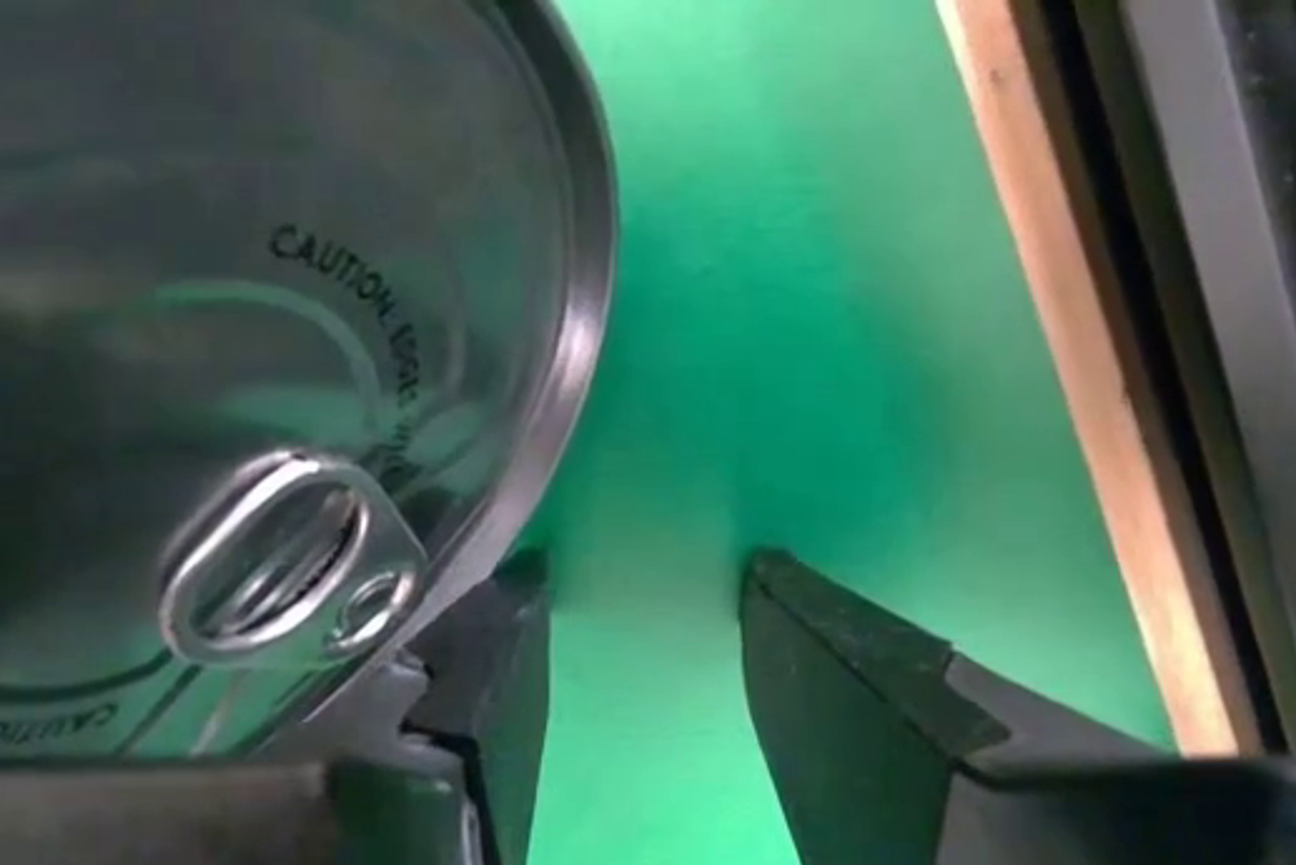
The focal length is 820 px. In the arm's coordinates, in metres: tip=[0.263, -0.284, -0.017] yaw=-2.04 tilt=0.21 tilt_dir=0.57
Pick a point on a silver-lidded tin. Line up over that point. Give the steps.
Silver-lidded tin: pixel (251, 467)
Spot straight below the gripper: (634, 592)
Offset right in the image ~ -0.037 m
Offset up in the image ~ 0.024 m
Image right, in the arm's axes = (cos(yaw), sin(yaw)) = (cos(-2.04), sin(-2.04)) = (-0.452, -0.892)
Image up, in the arm's axes = (-sin(yaw), cos(yaw)) = (0.892, -0.452)
Move = offset right * image right + offset up * image up = -0.037 * (-0.452, -0.892) + 0.024 * (0.892, -0.452) = (0.038, 0.022) m
Target = tip + move = (0.263, -0.284) + (0.038, 0.022) = (0.301, -0.262) m
Distance to move = sqrt(0.038**2 + 0.022**2) = 0.044 m
Lined up before the move (within 0.02 m)? 0.044 >= 0.02, so no
